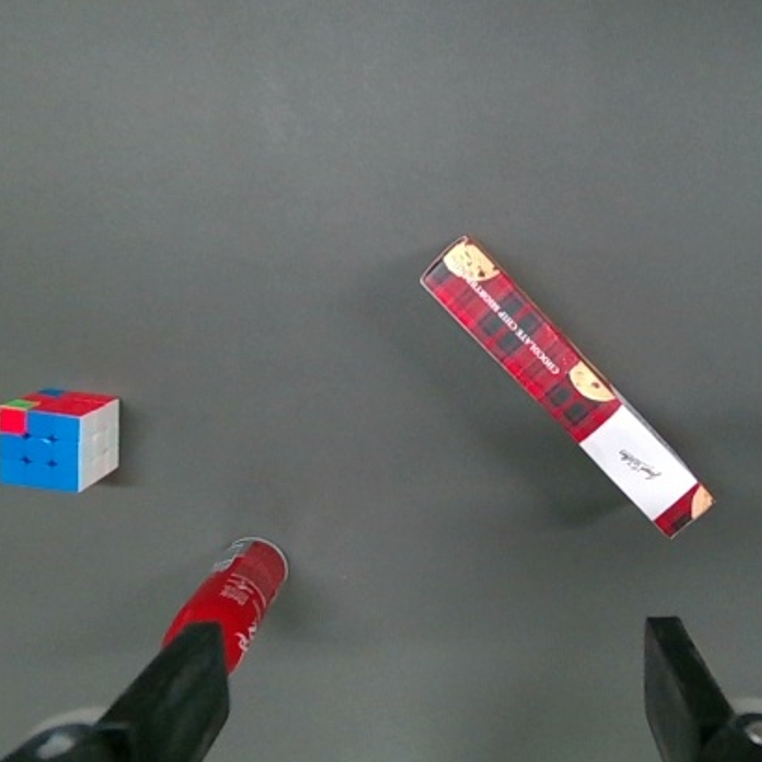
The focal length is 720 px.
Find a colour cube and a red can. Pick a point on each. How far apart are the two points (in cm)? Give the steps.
Colour cube: pixel (60, 441), depth: about 48.8 cm
Red can: pixel (233, 597), depth: about 47.7 cm
Gap in the image plane: about 16.0 cm
Depth gap = 48.8 - 47.7 = 1.1 cm
Total distance = sqrt(gap in the image plane^2 + depth gap^2) = sqrt(16.0^2 + 1.1^2) = 16.0 cm
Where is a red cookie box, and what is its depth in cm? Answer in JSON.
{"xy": [565, 385], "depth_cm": 44.9}
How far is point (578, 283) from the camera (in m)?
0.52
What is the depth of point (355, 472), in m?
0.55
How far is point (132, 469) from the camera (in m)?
0.55
